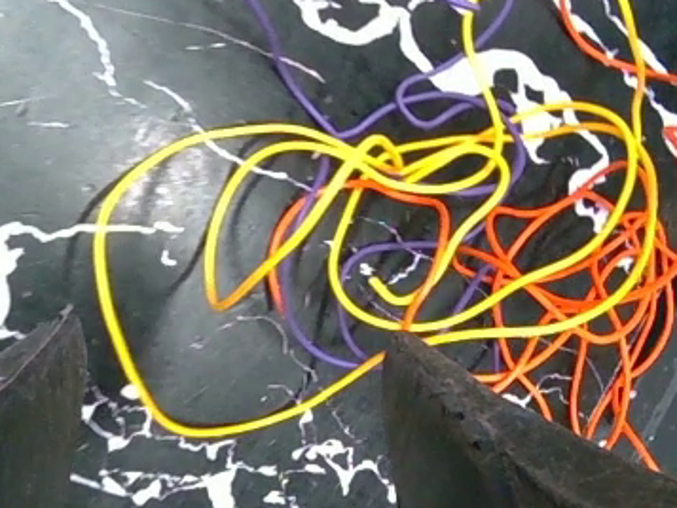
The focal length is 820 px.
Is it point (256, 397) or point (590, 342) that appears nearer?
point (256, 397)

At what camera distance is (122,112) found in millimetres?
195

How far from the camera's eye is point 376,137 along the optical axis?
0.224m

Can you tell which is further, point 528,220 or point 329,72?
point 528,220

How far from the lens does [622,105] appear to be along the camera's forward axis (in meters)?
0.270

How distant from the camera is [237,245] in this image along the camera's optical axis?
21.4cm

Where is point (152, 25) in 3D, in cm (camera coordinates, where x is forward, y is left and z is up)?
(19.6, 4.5, 5.6)

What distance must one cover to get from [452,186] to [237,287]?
6.5cm

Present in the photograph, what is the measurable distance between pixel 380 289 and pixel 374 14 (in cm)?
7.5

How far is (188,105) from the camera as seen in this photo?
0.203 metres

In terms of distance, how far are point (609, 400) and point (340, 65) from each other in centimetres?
14.8

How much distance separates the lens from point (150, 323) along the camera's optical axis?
20.6 centimetres

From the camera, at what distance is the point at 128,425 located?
0.678 ft

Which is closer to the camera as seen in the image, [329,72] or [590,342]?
[329,72]

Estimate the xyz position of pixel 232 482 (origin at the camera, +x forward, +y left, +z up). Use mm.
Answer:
(223, 30, -63)

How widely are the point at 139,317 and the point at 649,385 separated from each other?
18.6cm

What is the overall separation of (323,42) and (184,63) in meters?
0.039

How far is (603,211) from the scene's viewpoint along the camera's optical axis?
273mm

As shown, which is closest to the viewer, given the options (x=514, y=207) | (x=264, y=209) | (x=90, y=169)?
(x=90, y=169)

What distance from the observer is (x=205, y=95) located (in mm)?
204

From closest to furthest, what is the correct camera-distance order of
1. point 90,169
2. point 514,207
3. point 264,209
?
point 90,169 < point 264,209 < point 514,207

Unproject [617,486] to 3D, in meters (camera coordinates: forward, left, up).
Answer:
(0.082, -0.026, -0.022)

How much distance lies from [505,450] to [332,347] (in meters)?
0.141
